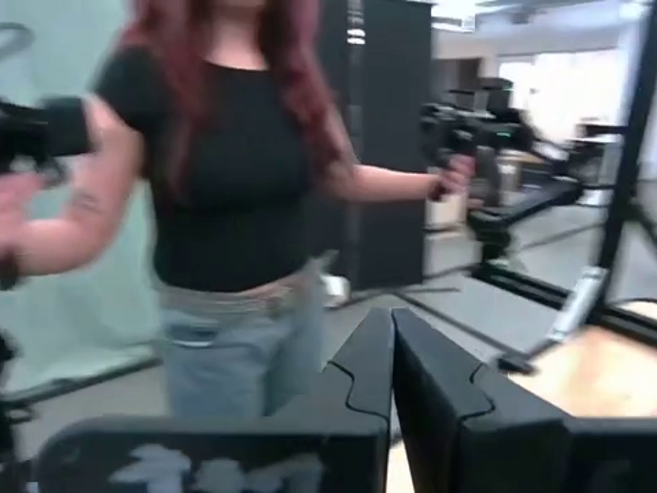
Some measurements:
How far is pixel column 294, row 174 from the person at column 234, row 178? Round it. Tell me briefly.
Approximately 0.10m.
does the camera sit more than 0.3m from the person at column 234, row 178
Answer yes or no.
yes
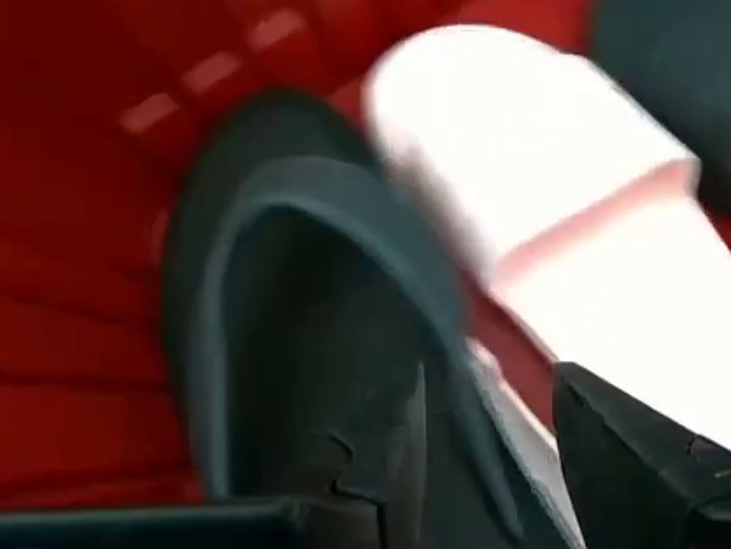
How far is pixel column 312, row 423 from the black thong-style slide at column 267, row 337? Round it. Tell me briefly.
Approximately 0.03m.
does the camera sit more than 0.13m from pixel column 156, row 269
Answer yes or no.
yes
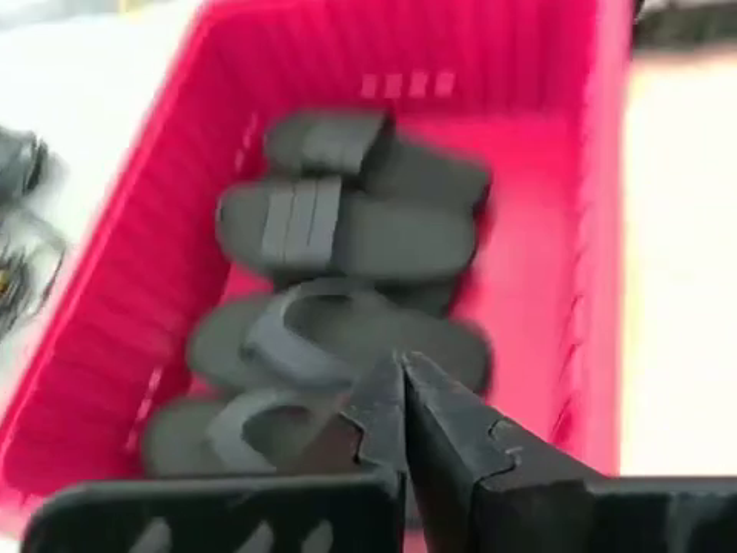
How far is pixel column 226, row 381 from the bin at column 165, row 232? Round it. Tell me briefly.
Approximately 0.17m.
does the camera sit more than 0.2m from the bin at column 165, row 232
Answer yes or no.
yes
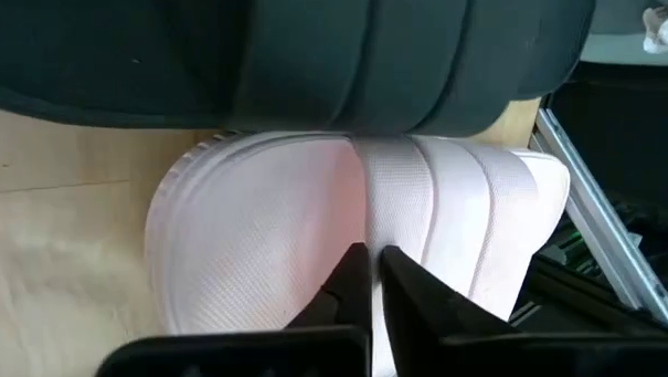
How far is pixel column 317, row 321 from the wide strap at column 452, row 202? Round it. Tell me briefly.
Approximately 0.07m.
does the camera sit more than 0.3m from the wide strap at column 452, row 202
Answer yes or no.
no
